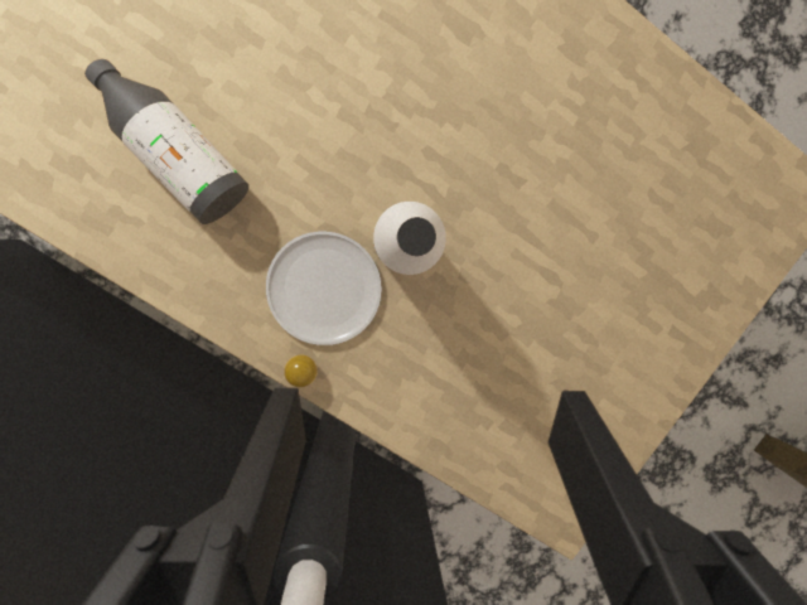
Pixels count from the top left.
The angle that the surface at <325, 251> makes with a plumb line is 86°.
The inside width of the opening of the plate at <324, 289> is 13.3 cm.
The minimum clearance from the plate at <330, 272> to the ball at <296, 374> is 1.6 cm.
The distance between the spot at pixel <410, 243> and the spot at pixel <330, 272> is 22.0 cm.
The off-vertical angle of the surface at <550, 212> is 90°.
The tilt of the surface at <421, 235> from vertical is 90°.
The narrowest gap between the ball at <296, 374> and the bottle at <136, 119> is 18.4 cm.
